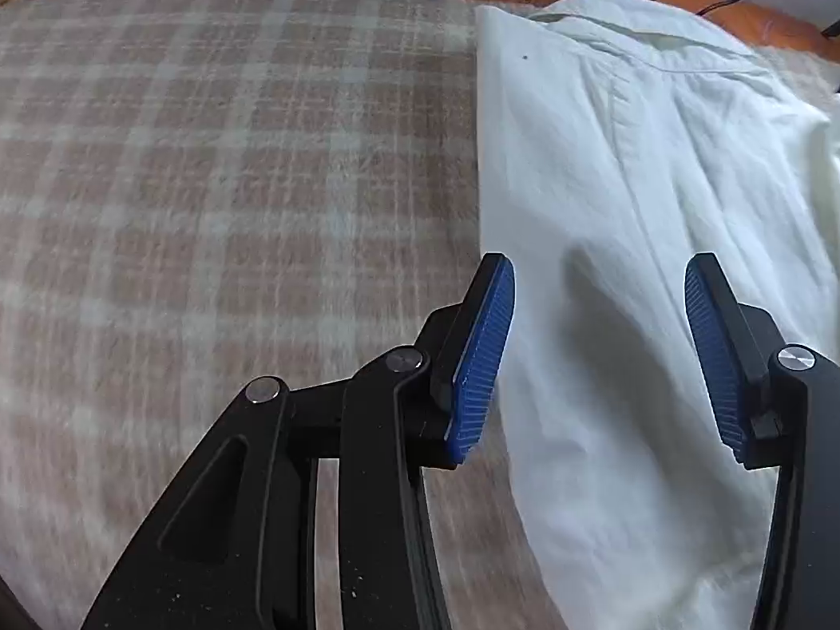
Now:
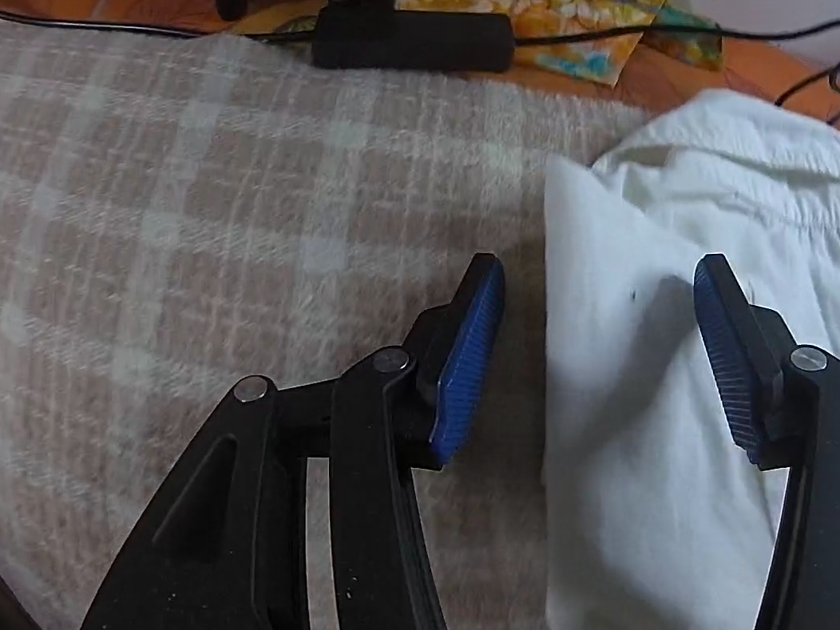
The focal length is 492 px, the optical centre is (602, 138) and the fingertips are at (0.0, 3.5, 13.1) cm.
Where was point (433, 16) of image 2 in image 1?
out of view
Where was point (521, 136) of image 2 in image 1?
[467, 21]
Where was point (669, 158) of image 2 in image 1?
[555, 19]
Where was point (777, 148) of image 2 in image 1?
[638, 20]
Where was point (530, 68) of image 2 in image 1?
out of view
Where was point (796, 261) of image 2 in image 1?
[658, 87]
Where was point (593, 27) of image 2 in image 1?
out of view
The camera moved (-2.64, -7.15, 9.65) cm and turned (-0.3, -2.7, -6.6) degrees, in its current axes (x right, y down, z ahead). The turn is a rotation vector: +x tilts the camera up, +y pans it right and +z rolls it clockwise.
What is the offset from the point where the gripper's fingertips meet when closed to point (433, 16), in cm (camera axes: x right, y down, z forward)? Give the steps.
In image 1: out of view, so can't triangulate
Depth ≈ 16.3 cm
Right of the camera ≈ -6.0 cm
Down from the camera ≈ -4.3 cm
From the fingertips = (right, down, depth) - fingertips = (-6.0, -4.3, 16.3) - (0.0, 3.5, 13.1) = (-6.0, -7.8, 3.2) cm
Between the fingers? no
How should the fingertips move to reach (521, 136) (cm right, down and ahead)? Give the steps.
In image 1: (467, 21)
Lens distortion: too large to triangulate
Depth ≈ 15.9 cm
Right of the camera = (x - centre x) × depth / focal length = (521 - 602) × 15.9 / 492 = -2.6 cm
Down from the camera = (y - centre y) × depth / focal length = (136 - 138) × 15.9 / 492 = -0.1 cm
From the fingertips = (right, down, depth) - fingertips = (-2.6, -0.1, 15.9) - (0.0, 3.5, 13.1) = (-2.6, -3.6, 2.8) cm
Between the fingers? no
